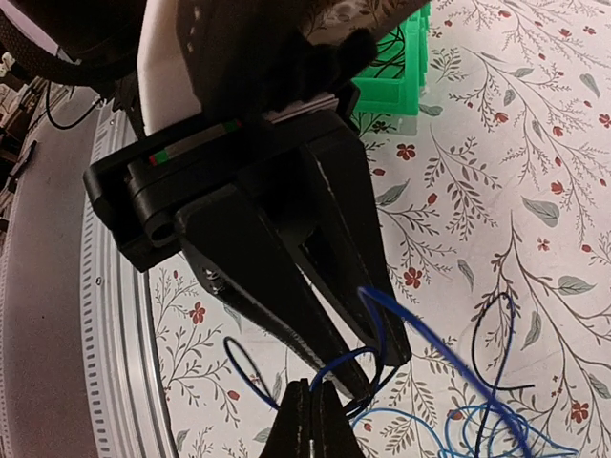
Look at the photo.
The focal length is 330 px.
**Question:** Along the viewing direction, how far away is the surface at (385, 361)?
**Answer:** 104 millimetres

**Question:** In three-dimensional space, how far apart are the surface at (199, 403) and the surface at (385, 361)?
**Answer:** 211 millimetres

**Question:** What's the straight distance from the surface at (91, 339) over to the surface at (99, 196)?
**Answer:** 338 millimetres

**Question:** From where this photo was taken, how far away is the surface at (401, 357)?
**Answer:** 101 millimetres

**Question:** Which is at a greater distance from the camera, the surface at (99, 196) or the surface at (91, 339)?
**Answer:** The surface at (91, 339)

**Question:** Do you think the surface at (151, 220) or the surface at (199, 403) is closer to the camera?
**Answer:** The surface at (151, 220)

